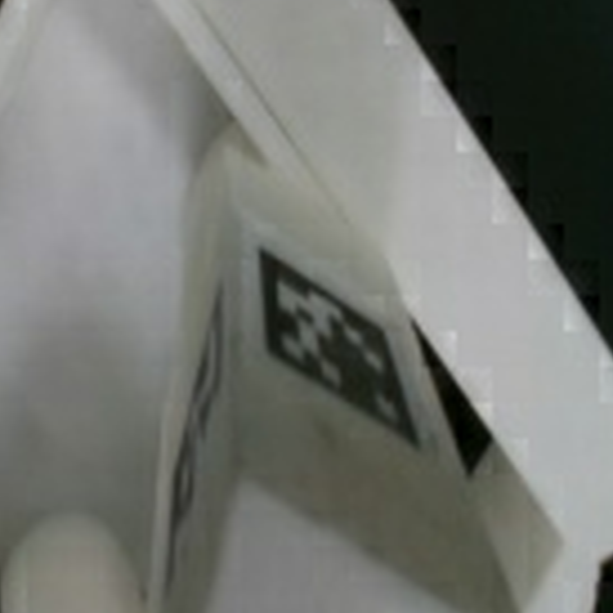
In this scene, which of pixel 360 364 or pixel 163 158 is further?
pixel 163 158

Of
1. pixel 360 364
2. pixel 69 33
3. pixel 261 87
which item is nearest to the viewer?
pixel 360 364

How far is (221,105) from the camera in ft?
0.476

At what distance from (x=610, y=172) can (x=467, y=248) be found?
0.169ft

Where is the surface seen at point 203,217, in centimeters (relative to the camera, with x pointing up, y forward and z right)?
(0.9, 12.4, -1.8)

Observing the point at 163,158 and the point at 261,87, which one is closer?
the point at 261,87

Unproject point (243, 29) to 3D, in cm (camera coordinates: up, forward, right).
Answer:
(2.6, 11.5, -1.0)

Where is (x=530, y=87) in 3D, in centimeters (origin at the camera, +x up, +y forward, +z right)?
(2.6, 15.4, 4.7)

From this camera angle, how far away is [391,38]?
0.387 ft

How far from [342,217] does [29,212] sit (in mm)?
68

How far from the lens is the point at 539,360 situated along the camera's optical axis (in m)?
0.135

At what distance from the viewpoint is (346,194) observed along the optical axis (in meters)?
0.123

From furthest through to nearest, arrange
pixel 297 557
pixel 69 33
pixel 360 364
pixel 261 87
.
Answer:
pixel 69 33, pixel 261 87, pixel 360 364, pixel 297 557

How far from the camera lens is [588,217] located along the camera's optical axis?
16.3cm

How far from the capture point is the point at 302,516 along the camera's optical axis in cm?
6.5

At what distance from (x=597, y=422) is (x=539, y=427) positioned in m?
0.011

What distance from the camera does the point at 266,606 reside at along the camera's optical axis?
0.215 feet

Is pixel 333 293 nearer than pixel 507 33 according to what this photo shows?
Yes

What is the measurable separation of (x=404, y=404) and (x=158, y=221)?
74mm

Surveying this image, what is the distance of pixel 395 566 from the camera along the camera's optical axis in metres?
0.068

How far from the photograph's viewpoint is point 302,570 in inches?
2.57

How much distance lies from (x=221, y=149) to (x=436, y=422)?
5.4 centimetres

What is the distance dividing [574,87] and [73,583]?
0.123 meters
